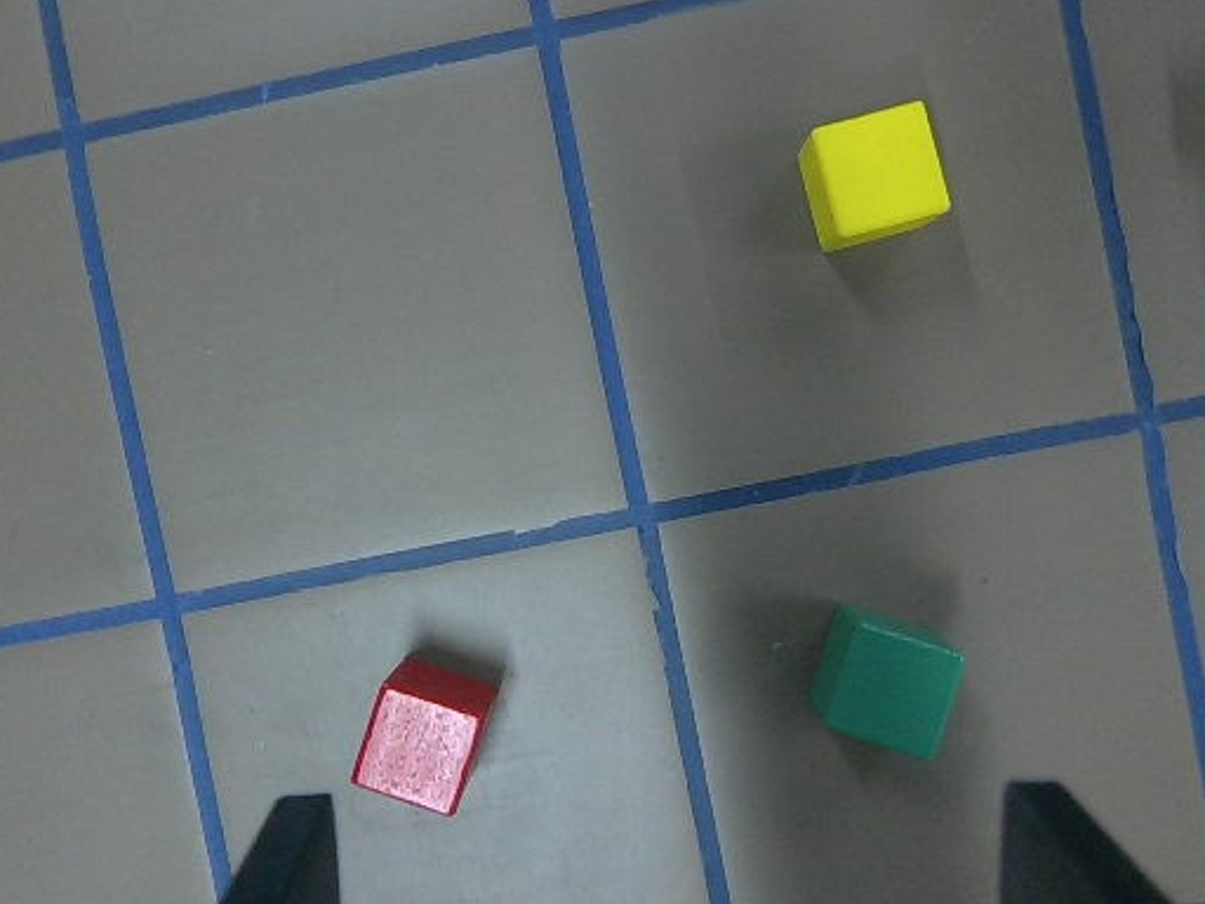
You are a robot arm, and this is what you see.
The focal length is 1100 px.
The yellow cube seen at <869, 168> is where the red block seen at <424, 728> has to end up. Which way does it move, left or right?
right
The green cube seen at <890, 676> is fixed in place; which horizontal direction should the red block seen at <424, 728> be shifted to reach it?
right
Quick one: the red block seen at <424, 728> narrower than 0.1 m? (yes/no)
yes
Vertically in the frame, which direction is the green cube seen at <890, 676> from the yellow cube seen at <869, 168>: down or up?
down
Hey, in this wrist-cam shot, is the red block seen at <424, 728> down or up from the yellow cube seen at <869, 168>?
down
